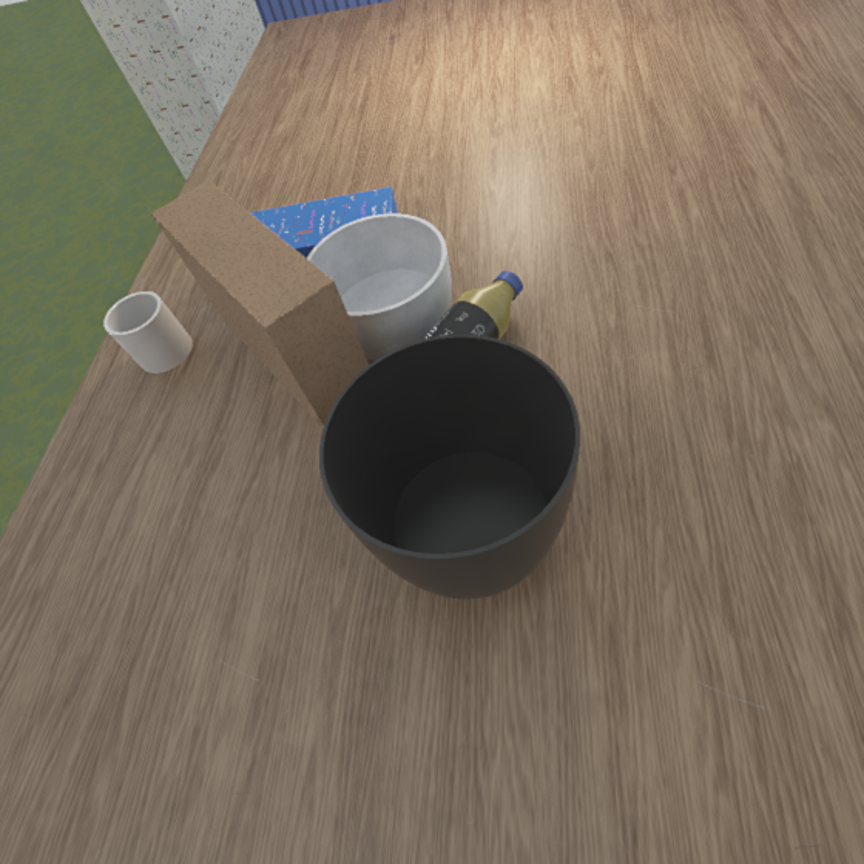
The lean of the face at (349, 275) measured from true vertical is 9 deg.
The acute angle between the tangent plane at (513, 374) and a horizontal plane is 88 deg.
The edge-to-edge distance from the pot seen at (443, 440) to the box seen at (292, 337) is 82 mm.
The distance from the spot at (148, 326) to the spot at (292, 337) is 249 mm.
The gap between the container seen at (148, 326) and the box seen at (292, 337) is 45 mm.
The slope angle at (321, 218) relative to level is 0 deg.
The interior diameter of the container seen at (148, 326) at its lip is 59 mm.
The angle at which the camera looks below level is 56 deg.
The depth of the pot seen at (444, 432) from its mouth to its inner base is 138 mm.
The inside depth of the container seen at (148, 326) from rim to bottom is 63 mm.
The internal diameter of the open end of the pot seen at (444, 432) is 167 mm.
